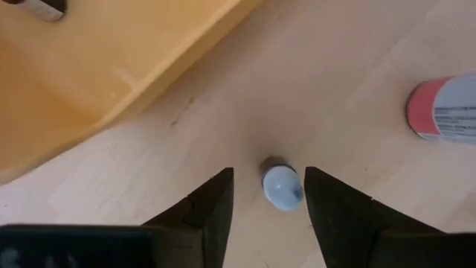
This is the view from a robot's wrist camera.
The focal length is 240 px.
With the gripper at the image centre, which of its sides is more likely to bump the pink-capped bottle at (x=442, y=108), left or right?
right
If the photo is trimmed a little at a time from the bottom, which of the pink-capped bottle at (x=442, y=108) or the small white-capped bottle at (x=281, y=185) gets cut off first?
the small white-capped bottle
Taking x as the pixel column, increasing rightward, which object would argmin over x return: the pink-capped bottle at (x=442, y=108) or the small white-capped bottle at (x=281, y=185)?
the small white-capped bottle
